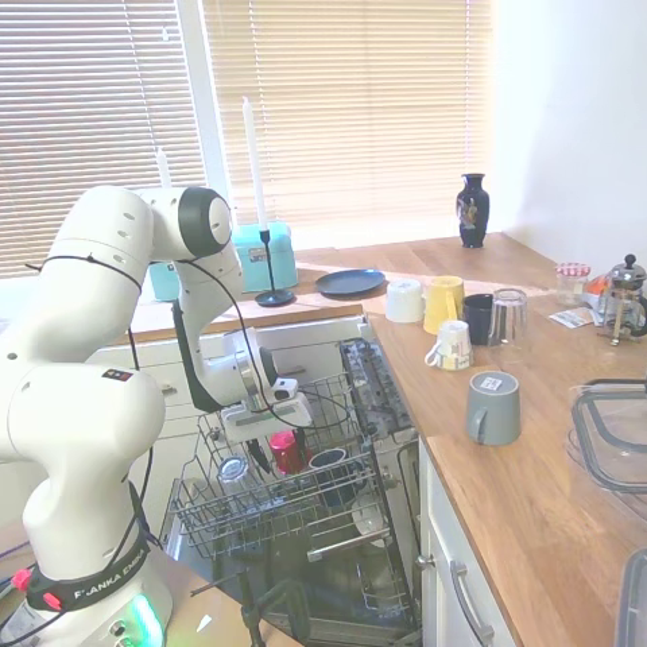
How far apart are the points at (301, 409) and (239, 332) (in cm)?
22.0
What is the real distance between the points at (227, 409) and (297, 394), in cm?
16.6
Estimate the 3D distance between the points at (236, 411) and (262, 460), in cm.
13.6
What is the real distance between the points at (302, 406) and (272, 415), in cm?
7.3
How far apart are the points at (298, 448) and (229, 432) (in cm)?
16.0
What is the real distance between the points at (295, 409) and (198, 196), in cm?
58.1
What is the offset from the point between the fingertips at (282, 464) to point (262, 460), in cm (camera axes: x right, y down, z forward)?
-4.5, -1.3, -1.4
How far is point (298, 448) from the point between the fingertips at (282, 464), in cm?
6.6
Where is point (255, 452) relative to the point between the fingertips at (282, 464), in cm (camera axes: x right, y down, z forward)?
-5.9, -3.3, -1.9
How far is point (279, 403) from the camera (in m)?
1.170
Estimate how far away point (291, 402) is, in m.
1.173
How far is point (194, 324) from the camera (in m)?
0.945
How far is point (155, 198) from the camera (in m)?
0.745
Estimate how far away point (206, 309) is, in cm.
92.9
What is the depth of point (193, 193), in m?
0.743
